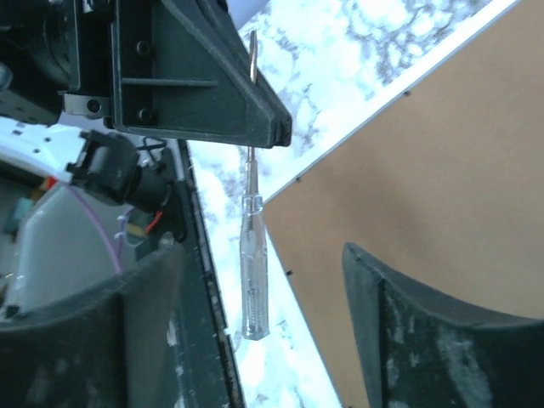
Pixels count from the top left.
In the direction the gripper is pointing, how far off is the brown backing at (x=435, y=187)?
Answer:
11.3 centimeters
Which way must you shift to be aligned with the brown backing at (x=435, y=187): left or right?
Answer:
Right
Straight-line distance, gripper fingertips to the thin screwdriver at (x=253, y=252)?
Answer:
0.4 centimeters
